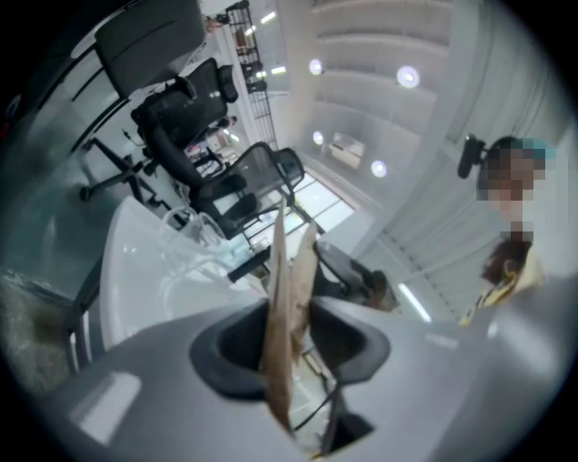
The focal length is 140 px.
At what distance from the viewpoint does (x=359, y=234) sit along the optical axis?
4.365 meters

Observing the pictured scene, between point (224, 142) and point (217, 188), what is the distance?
580.1 cm

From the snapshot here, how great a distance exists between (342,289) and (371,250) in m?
3.502

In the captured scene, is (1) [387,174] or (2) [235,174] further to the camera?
(1) [387,174]

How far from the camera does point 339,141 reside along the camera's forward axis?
4330 mm

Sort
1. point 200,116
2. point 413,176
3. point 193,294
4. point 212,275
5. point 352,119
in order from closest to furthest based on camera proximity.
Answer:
point 193,294 < point 212,275 < point 200,116 < point 413,176 < point 352,119

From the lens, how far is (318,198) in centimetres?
555.7

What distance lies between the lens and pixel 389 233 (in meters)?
2.275

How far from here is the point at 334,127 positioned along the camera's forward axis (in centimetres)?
457.2

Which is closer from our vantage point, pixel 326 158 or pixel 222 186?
pixel 222 186

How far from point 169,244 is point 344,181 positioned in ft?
18.691

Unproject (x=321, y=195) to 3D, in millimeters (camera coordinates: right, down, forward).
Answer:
(1365, -1504, 5604)

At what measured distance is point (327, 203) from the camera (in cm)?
539.1

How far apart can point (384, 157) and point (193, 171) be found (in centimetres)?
515.5

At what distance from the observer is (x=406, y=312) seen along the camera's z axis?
279.7 cm

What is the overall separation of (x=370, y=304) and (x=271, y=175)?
912 millimetres

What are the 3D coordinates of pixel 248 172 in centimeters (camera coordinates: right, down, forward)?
(-27.8, -40.7, 87.7)

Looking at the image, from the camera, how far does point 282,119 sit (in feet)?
15.245

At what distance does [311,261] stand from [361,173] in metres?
5.952

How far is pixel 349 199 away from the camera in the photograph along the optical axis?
202.79 inches

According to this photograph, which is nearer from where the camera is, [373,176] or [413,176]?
[413,176]

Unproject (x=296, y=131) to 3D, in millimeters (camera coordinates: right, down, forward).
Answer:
(348, -4539, 5379)

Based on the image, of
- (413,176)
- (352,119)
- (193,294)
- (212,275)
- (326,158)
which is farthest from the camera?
(326,158)
